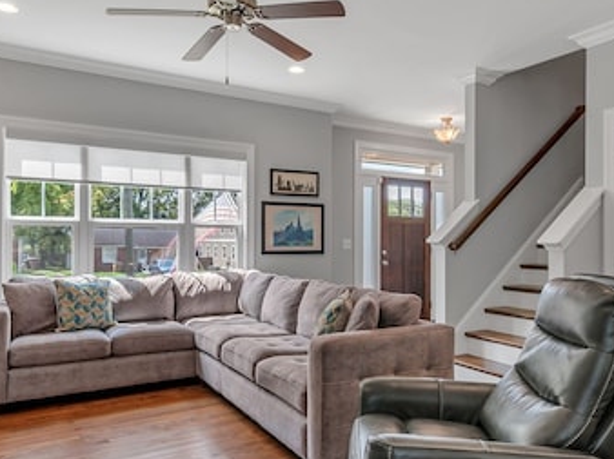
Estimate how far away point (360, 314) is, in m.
2.84
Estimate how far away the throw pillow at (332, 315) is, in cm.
297.7
